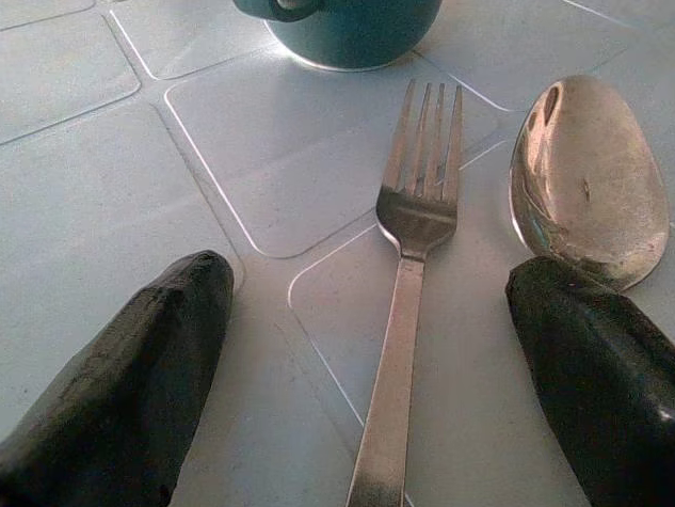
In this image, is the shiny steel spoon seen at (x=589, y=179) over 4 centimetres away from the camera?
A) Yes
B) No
A)
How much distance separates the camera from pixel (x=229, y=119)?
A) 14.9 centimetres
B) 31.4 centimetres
A)
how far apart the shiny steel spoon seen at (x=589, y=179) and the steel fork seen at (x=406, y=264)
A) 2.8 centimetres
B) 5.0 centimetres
B)
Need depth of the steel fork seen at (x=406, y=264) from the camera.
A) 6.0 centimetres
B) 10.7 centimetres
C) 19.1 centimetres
B)
